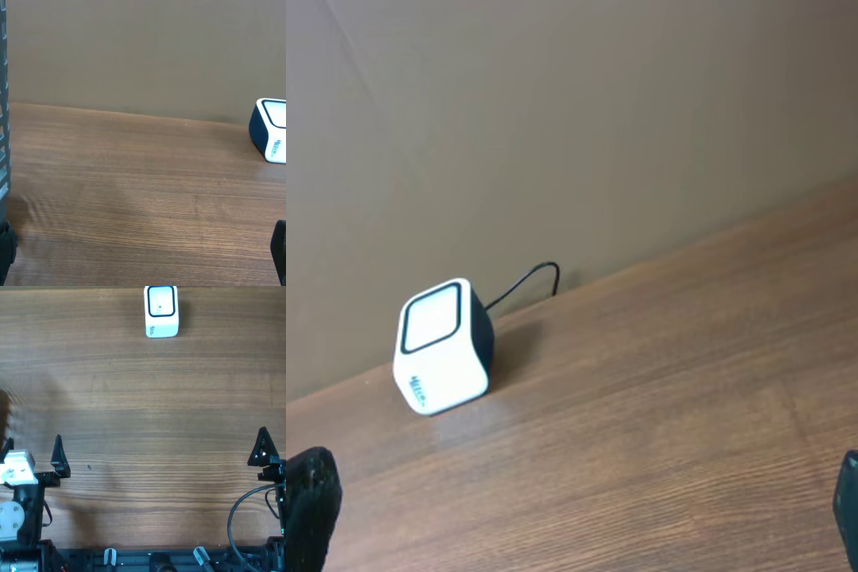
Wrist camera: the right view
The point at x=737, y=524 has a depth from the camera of 27.9 cm.
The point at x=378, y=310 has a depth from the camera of 69.4 cm.
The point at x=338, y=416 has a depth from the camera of 63.2 cm.
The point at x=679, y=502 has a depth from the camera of 30.9 cm.
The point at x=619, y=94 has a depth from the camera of 56.5 cm.
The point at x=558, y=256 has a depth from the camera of 65.0 cm.
